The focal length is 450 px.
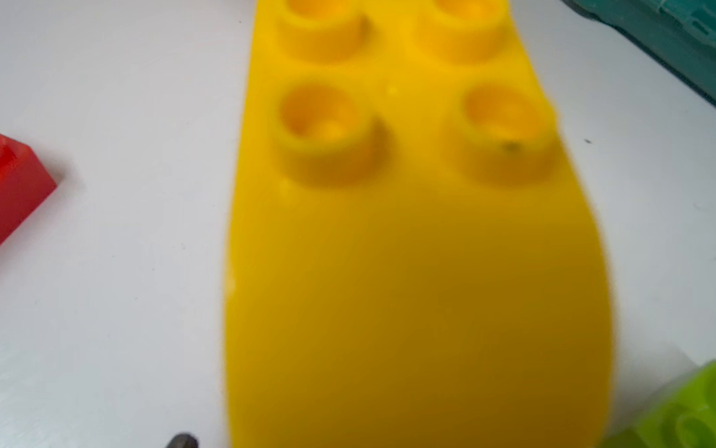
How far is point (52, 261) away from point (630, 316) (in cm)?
18.2

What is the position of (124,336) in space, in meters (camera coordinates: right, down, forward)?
(-0.068, 0.030, 0.125)

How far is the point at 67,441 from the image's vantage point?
0.357 ft

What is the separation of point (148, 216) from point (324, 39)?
105mm

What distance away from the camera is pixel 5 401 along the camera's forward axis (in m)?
0.112

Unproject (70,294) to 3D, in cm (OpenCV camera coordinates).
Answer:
(-8.8, 2.0, 13.0)

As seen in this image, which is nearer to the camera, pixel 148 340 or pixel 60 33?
pixel 148 340

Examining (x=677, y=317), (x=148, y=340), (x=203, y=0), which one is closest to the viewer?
(x=148, y=340)

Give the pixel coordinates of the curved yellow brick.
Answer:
(411, 268)

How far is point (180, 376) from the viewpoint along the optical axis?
0.395ft

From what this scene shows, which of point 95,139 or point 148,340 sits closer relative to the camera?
point 148,340

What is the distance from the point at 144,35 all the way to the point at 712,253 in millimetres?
241

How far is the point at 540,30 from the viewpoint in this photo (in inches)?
8.95

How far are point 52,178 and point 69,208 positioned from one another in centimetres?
1.6

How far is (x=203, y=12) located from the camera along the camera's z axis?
8.43 inches

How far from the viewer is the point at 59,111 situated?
6.67 inches

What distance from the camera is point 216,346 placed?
12.6cm

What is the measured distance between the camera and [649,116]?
19.7cm
